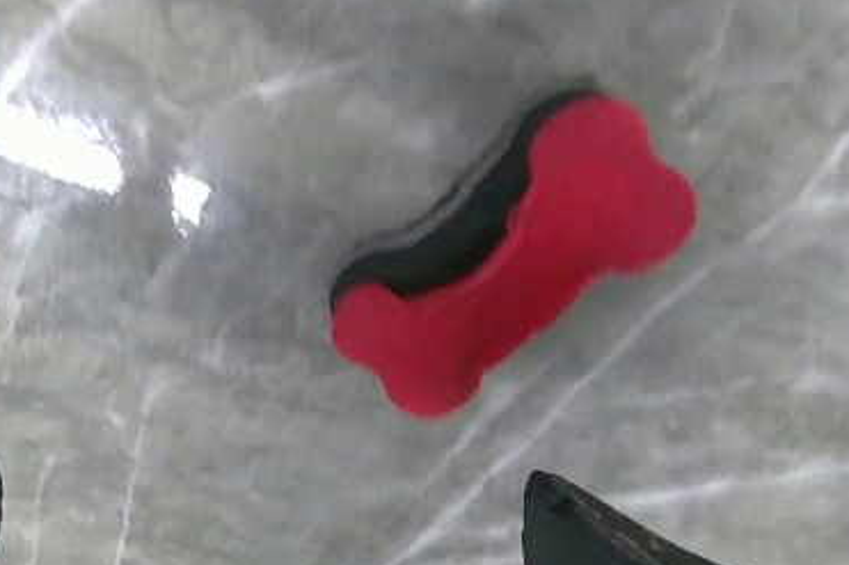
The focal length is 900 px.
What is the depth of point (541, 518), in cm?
13.8
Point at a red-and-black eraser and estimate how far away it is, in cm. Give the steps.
Location: (516, 252)
Edge pixels: (351, 361), (651, 143)
Span in pixels = √((651 − 351)² + (361 − 143)²) = 371 px
True span ≈ 7.1 cm
Depth = focal length × true span / span in pixels = 900 × 7.1 / 371 = 17.2 cm
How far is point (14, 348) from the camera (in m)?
0.211
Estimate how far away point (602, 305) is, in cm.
20.2
